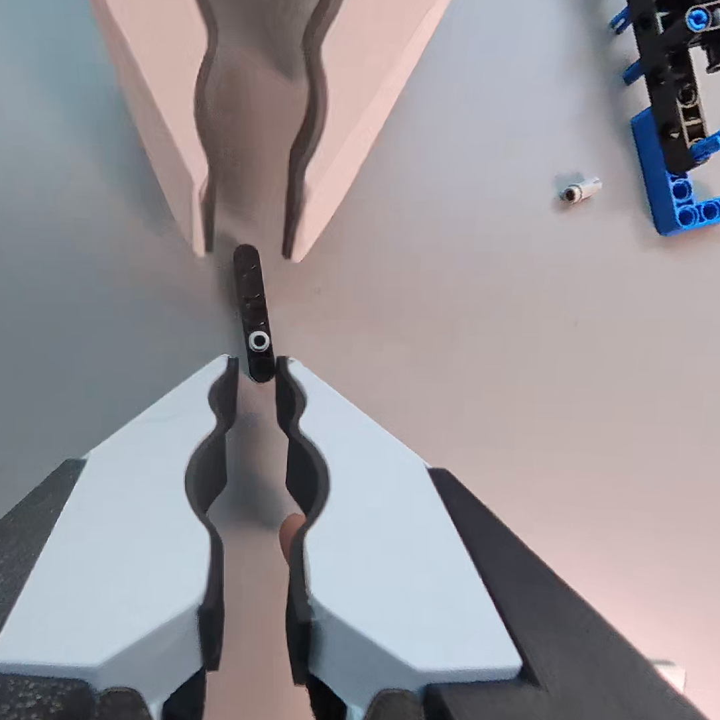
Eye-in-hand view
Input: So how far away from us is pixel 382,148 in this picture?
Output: 17.3 cm
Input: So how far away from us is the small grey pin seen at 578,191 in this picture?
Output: 18.2 cm
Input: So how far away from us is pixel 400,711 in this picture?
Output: 5.7 cm
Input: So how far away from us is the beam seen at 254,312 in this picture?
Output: 15.1 cm
